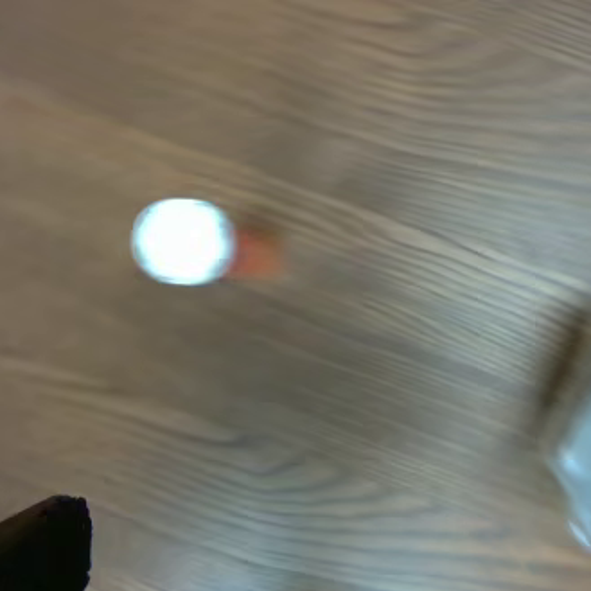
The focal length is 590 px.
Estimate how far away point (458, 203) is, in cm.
36.2
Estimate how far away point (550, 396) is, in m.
0.367
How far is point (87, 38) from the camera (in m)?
0.365
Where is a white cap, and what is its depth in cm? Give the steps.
Position in the image: (180, 232)
Edge pixels: (183, 200), (183, 284)
Span in pixels = 284 - 200 = 84 px
Actual span ≈ 3.4 cm
Distance from the camera = focal length × actual span / span in pixels = 590 × 3.4 / 84 = 23.9 cm
